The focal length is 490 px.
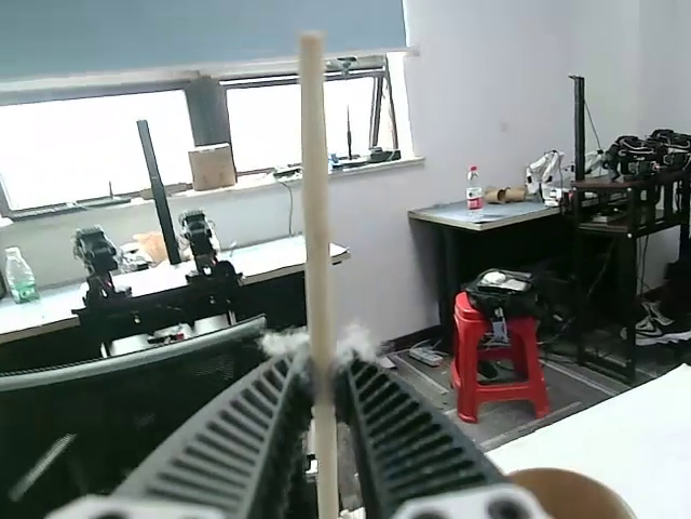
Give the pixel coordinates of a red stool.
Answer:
(499,358)

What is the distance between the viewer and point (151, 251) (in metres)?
1.729

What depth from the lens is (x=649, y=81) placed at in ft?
9.181

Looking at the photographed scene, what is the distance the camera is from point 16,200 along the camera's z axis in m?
1.918

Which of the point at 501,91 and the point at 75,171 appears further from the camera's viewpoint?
the point at 501,91

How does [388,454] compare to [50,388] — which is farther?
[50,388]

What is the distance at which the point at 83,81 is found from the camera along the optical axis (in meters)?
1.882

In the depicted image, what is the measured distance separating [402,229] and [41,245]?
1.579m

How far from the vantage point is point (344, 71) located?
2.348m

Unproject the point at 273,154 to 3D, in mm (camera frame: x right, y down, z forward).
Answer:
(-281, -462, 2269)

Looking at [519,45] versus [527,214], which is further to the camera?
[519,45]

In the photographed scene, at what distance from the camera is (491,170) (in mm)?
2620

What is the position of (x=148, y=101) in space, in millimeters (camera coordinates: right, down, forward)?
(-767, -630, 2031)

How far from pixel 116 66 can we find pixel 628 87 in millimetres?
2694

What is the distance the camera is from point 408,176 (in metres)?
2.453

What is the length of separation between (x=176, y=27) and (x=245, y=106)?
408 millimetres

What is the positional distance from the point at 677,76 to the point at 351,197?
1.991 meters

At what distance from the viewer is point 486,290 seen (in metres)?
1.781
